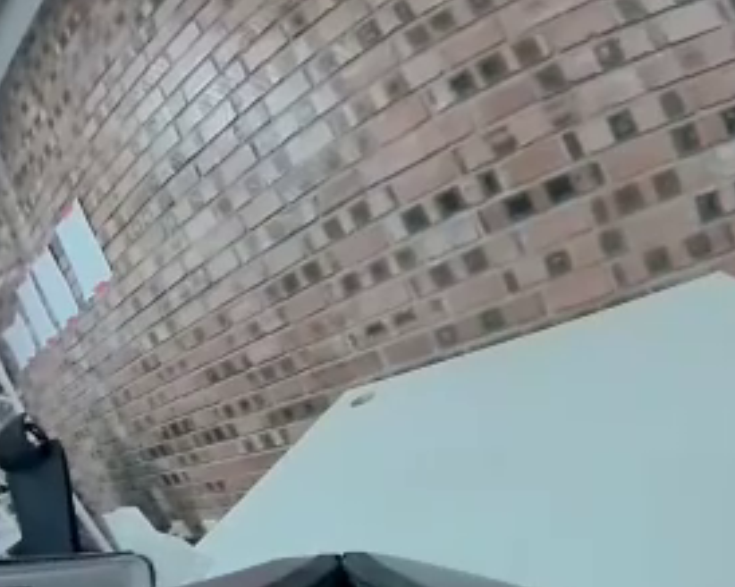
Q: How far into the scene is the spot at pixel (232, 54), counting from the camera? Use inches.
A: 33.6
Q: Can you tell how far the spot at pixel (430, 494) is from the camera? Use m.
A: 0.399
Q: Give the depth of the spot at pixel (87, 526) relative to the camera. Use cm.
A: 173.4
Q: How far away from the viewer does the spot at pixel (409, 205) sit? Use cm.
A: 78.8
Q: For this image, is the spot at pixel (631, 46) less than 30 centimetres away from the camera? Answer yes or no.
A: No.
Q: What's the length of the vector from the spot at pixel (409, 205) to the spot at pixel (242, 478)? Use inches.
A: 37.8
